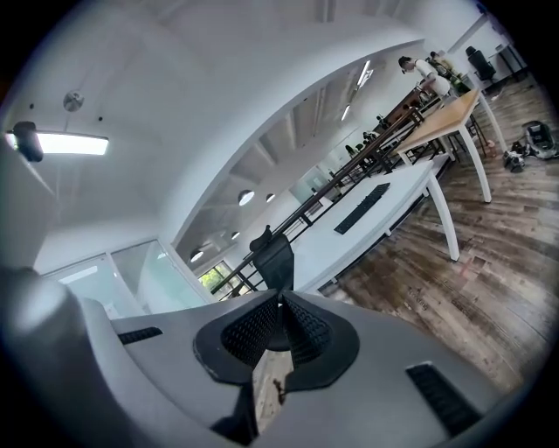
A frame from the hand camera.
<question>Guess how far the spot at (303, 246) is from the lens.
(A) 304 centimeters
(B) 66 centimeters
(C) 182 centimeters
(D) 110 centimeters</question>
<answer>D</answer>
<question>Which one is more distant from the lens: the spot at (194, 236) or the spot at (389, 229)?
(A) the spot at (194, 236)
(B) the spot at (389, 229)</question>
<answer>A</answer>
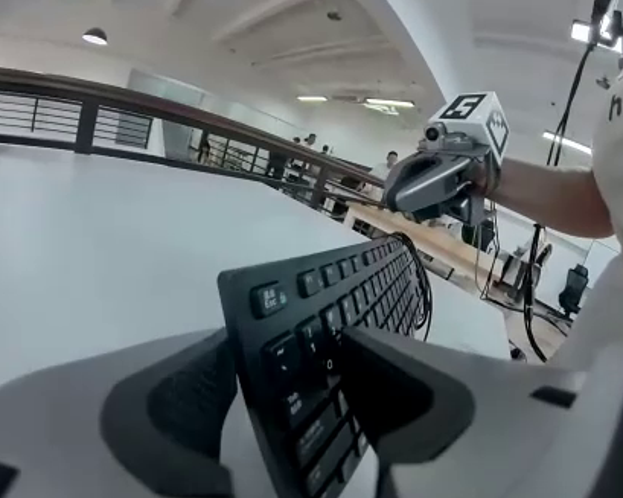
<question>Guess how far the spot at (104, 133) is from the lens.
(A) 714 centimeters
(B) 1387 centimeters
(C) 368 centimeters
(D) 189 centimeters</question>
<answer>C</answer>
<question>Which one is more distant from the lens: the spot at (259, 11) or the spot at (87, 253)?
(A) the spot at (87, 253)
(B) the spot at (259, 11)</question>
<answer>B</answer>
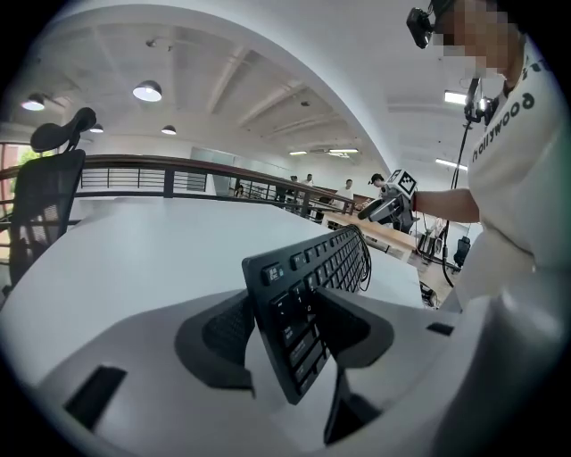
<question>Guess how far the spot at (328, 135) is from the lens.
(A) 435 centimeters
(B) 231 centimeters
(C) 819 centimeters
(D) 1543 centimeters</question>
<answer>A</answer>
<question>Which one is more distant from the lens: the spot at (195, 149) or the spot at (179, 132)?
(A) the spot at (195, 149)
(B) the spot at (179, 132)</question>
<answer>A</answer>
